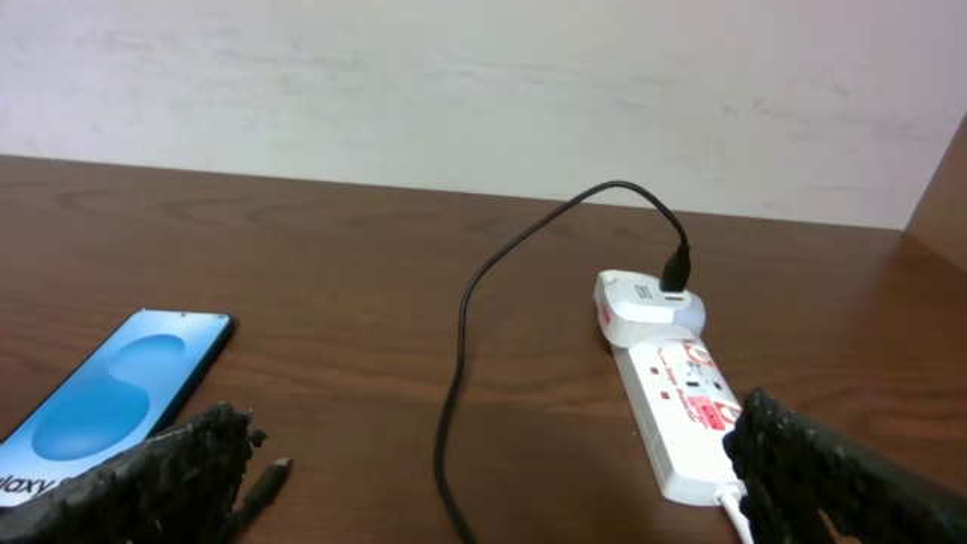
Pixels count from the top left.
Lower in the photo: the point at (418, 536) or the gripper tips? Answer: The point at (418, 536)
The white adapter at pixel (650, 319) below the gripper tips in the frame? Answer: No
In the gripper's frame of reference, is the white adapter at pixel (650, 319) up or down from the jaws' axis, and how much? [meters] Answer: 0.10 m down
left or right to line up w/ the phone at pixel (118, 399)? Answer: Left
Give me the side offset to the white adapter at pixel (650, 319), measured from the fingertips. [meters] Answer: 0.12 m to the right
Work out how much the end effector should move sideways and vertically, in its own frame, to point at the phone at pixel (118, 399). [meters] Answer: 0.21 m to the left and 0.12 m down
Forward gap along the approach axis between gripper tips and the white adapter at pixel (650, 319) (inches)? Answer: 9 in
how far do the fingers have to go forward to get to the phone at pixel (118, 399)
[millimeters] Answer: 155 mm
